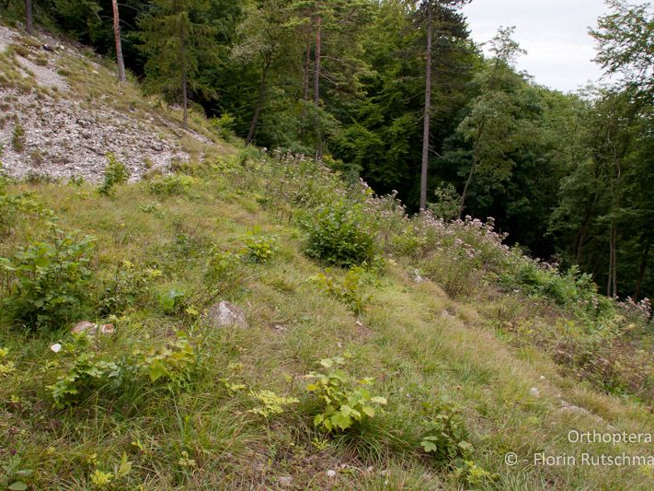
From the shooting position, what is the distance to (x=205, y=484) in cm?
199

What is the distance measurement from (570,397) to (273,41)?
15553mm

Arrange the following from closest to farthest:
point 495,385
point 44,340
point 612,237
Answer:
point 44,340 < point 495,385 < point 612,237

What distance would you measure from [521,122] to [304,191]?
17.9 m

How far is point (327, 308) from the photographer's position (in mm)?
4326

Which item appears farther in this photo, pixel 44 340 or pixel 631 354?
pixel 631 354

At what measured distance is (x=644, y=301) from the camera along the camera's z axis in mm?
7856

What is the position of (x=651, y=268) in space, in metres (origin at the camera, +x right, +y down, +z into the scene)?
(19.42, 1.37, 23.27)

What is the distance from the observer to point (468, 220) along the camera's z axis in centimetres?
1040

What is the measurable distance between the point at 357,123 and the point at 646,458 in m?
25.7

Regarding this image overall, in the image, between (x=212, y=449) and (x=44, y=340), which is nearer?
(x=212, y=449)

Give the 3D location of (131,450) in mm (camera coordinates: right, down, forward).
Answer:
(-1088, 1133, 2073)

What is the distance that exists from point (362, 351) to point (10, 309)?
2.86 meters

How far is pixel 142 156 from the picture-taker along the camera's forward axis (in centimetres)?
1199

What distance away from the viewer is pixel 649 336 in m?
7.70

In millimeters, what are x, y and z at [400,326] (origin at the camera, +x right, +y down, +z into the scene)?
(847, 935, 4409)

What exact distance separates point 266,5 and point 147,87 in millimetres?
5783

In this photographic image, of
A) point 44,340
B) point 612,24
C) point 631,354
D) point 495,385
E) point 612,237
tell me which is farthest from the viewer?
point 612,237

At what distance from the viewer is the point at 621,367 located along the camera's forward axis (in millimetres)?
5142

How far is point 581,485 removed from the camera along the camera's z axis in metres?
2.55

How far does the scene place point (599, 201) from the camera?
70.4 ft

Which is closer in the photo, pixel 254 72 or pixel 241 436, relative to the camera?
pixel 241 436

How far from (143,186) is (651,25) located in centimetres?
1921
